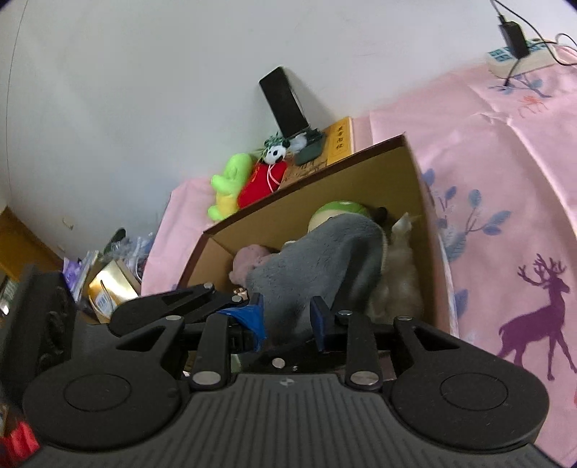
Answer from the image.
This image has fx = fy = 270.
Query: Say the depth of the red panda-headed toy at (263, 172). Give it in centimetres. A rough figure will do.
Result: Approximately 59 cm
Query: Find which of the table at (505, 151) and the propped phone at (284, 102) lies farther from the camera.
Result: The propped phone
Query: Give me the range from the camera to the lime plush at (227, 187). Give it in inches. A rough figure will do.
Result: Approximately 24 in
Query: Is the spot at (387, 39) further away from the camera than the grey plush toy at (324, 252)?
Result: Yes
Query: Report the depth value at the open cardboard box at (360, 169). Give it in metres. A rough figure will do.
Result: Approximately 0.27 m
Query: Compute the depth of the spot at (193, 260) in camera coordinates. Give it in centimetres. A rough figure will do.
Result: Approximately 37 cm
